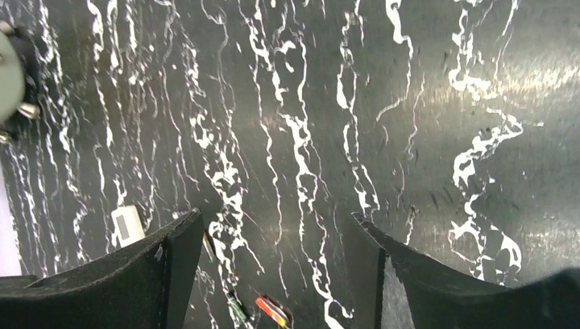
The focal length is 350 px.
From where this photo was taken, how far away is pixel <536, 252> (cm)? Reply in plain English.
About 26.7cm.
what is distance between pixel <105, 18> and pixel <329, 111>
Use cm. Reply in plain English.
Roughly 37.0cm.
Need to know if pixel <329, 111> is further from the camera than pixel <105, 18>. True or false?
false
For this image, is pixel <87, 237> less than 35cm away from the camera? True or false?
false
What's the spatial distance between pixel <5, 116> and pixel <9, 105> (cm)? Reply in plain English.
approx 2.0cm
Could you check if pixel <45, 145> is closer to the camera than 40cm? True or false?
false
